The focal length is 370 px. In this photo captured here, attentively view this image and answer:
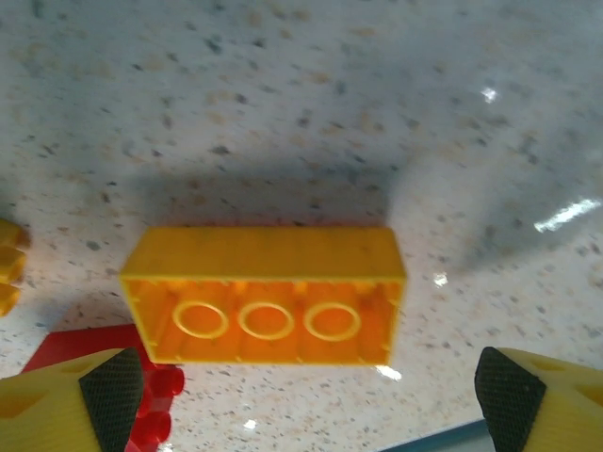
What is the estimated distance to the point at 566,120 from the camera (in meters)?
0.081

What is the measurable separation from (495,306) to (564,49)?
0.241 feet

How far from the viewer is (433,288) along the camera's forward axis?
0.364 ft

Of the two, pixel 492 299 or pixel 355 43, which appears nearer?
pixel 355 43

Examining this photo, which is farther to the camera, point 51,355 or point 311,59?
point 51,355

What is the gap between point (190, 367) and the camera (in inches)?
5.41

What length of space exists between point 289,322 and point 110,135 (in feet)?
0.201

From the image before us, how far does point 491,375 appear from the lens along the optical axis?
0.086 meters

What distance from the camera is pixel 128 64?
0.251 feet

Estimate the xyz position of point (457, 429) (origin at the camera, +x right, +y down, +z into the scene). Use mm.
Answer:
(67, 87, 159)

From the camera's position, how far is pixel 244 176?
0.298ft

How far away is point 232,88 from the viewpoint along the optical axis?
0.079 m

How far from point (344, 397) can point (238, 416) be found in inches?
1.86

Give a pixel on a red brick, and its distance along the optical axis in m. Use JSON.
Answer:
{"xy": [155, 414], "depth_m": 0.117}

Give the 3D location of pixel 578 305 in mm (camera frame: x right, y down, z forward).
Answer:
(86, 24, 113)

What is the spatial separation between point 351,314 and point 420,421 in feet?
0.317

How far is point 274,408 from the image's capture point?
0.152 m

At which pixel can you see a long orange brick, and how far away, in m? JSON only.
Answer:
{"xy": [268, 294], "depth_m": 0.088}

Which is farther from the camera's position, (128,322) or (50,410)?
(128,322)
